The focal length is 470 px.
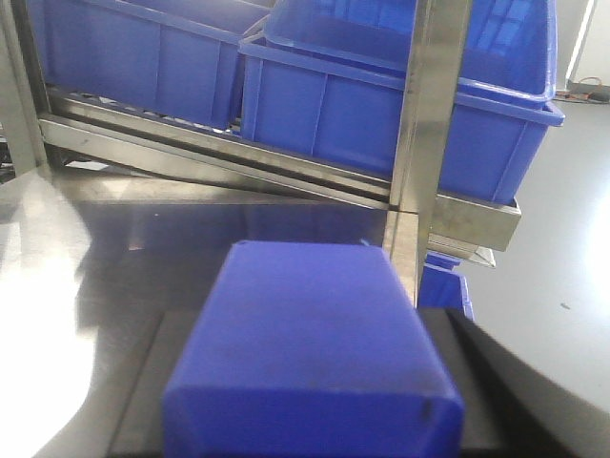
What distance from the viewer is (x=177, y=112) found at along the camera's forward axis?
810 mm

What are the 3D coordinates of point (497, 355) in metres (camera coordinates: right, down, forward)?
(0.036, 0.027, 0.090)

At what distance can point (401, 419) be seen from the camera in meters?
0.067

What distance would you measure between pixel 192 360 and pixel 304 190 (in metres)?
0.634

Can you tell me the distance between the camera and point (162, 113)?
0.812 meters

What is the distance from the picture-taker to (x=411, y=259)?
0.560 metres

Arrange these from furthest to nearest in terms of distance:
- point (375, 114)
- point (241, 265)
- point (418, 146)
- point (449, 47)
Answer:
point (375, 114) > point (418, 146) > point (449, 47) > point (241, 265)

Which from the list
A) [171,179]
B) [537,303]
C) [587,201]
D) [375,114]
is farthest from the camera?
[587,201]

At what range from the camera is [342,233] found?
23.94 inches

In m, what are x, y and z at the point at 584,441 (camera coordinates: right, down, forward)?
(0.037, 0.030, 0.064)

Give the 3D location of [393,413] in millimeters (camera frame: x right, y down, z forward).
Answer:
(12, 28, 67)

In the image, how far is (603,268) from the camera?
190.6cm

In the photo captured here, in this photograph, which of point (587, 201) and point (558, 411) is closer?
point (558, 411)

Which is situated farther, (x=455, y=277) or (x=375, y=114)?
(x=455, y=277)

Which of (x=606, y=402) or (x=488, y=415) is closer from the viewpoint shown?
(x=488, y=415)

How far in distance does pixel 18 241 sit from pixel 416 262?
465 millimetres

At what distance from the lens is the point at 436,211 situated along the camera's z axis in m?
0.707

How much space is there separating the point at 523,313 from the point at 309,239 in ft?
4.340

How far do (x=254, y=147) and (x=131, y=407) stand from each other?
66.2cm

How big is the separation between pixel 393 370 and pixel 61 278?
1.651ft

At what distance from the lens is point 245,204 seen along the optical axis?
0.669 meters

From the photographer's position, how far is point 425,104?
1.970 ft

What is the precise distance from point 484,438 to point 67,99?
0.827 m
